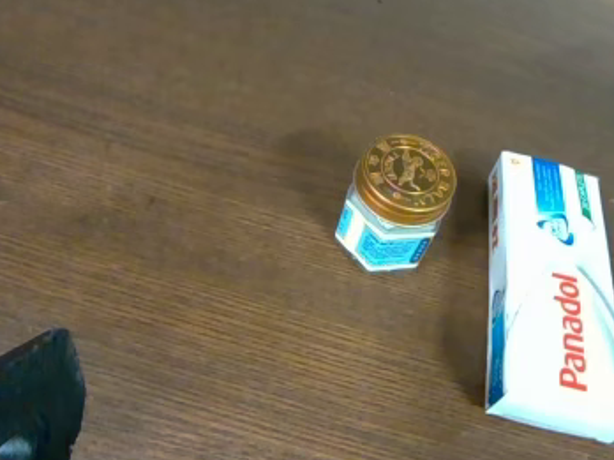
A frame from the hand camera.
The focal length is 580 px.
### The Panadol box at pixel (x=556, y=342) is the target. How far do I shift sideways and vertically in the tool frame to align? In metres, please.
right 0.074 metres / down 0.087 metres

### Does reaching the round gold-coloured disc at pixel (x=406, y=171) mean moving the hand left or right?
right

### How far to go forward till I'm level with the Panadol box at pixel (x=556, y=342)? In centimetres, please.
9.3 centimetres

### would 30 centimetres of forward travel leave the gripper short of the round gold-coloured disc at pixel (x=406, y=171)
no

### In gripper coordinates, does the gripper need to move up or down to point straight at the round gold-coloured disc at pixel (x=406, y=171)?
down

